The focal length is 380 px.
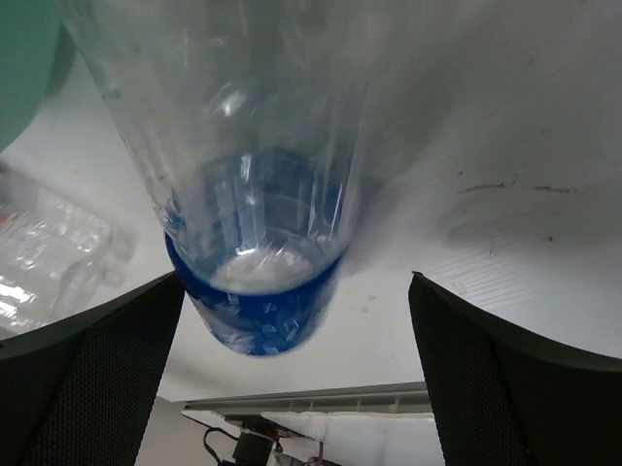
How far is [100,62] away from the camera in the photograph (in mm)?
140

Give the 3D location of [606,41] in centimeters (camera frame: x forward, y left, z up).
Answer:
(9.0, -7.0, 4.7)

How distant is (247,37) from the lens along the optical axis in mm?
115

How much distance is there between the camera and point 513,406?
0.07m

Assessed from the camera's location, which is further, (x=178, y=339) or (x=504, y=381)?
(x=178, y=339)

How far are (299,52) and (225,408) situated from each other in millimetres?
714

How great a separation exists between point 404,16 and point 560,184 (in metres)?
0.07

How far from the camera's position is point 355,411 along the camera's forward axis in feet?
1.42

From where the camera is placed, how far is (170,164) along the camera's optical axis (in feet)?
0.57

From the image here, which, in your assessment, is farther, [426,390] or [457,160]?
[426,390]

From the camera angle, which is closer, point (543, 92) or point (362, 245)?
point (543, 92)

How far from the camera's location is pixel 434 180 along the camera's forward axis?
13.8 cm

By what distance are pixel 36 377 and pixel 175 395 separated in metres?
0.75

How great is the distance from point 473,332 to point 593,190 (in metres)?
0.07

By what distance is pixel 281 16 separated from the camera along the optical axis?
0.352 feet

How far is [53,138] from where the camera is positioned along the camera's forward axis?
18.7 centimetres

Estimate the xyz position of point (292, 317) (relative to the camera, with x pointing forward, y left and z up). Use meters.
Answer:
(0.143, 0.007, -0.030)

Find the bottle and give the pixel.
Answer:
[258,234]

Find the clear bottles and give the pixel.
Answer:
(49, 263)
